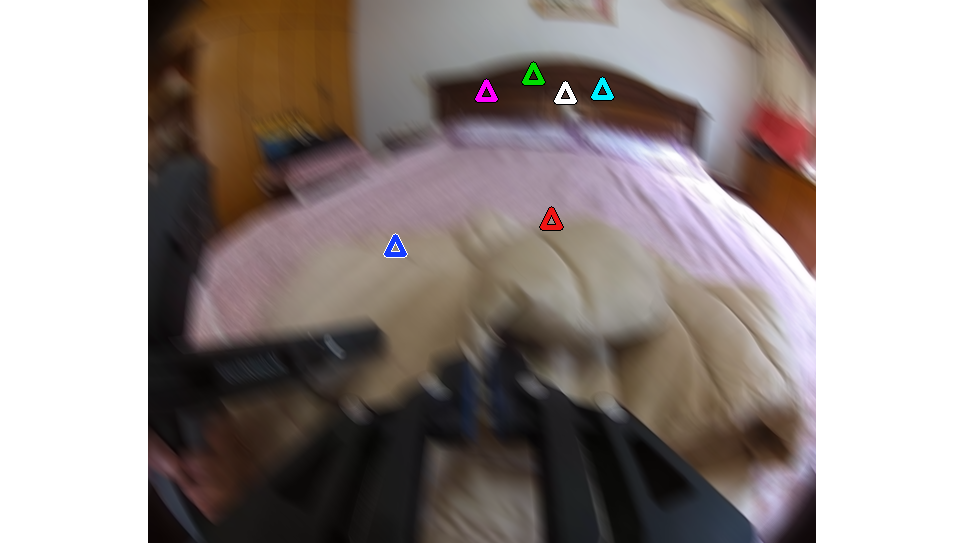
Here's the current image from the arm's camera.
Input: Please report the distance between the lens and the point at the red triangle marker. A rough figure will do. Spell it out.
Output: Forty-two centimetres
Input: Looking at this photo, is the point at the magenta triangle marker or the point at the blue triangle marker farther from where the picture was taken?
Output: The point at the magenta triangle marker
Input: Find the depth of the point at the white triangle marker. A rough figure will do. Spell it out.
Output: One hundred thirty-nine centimetres
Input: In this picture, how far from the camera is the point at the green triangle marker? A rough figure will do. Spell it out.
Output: One hundred thirty-eight centimetres
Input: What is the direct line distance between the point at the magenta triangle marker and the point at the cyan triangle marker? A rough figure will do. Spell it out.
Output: Eighty-three centimetres
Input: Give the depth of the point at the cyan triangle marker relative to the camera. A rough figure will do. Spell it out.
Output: One hundred twenty-nine centimetres
